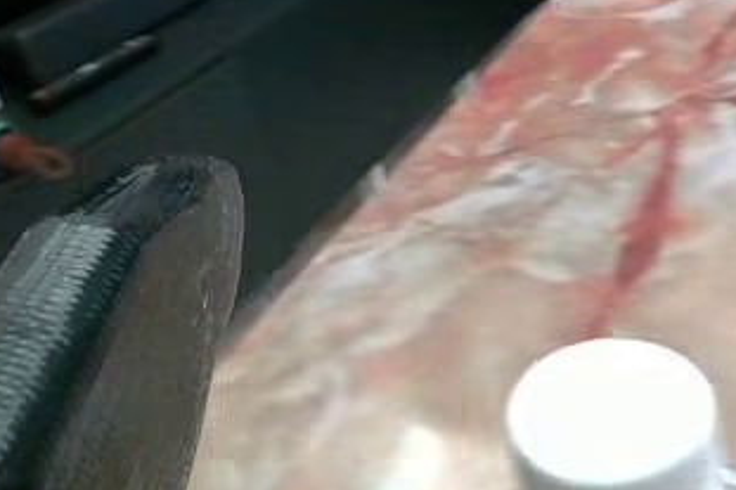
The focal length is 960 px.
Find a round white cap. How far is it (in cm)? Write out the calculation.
Pixel: (611, 415)
Endpoints: (517, 468), (718, 442)
Size in pixels = √((718 - 517)² + (468 - 442)²) = 203 px
Actual size ≈ 2.7 cm
Depth = focal length · actual size / size in pixels = 960 · 2.7 / 203 = 12.8 cm
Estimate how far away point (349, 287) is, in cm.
41.0
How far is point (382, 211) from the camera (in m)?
0.460
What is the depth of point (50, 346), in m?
0.063
